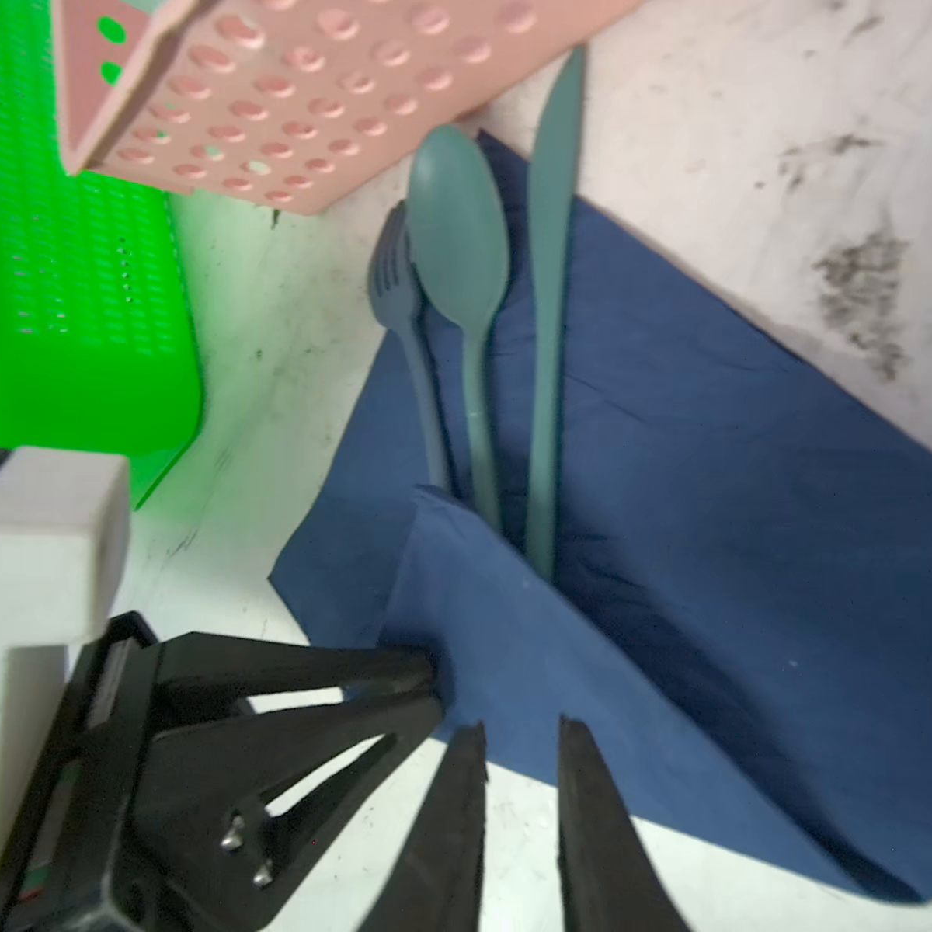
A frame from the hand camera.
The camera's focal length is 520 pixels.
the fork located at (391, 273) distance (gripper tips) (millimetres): 137
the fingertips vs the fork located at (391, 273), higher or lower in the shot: lower
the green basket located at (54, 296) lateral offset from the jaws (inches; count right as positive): -8.4
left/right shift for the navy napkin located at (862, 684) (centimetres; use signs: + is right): 7.1
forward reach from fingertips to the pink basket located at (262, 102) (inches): 4.3
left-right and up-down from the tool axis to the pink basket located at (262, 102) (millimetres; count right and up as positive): (-68, 103)
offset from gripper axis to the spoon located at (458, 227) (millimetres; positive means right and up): (-14, 73)
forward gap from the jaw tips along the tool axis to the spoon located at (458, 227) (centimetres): 10.2
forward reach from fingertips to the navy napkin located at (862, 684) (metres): 0.012
